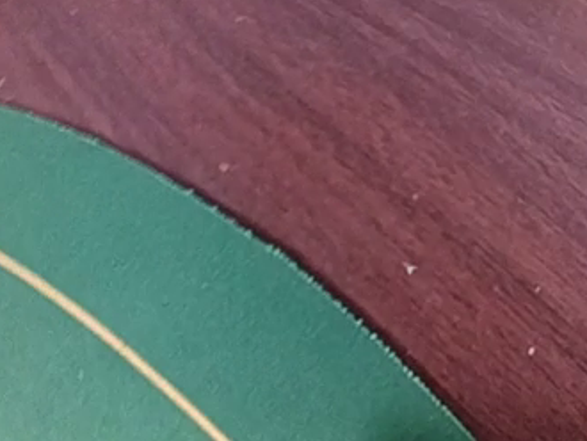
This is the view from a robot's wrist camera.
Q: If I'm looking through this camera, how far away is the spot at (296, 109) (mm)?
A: 134 mm
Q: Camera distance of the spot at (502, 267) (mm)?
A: 116 mm
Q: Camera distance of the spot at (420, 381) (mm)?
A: 113 mm
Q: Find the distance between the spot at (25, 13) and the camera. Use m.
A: 0.160 m
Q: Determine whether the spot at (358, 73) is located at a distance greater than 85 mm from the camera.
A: Yes
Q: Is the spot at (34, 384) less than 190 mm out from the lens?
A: Yes
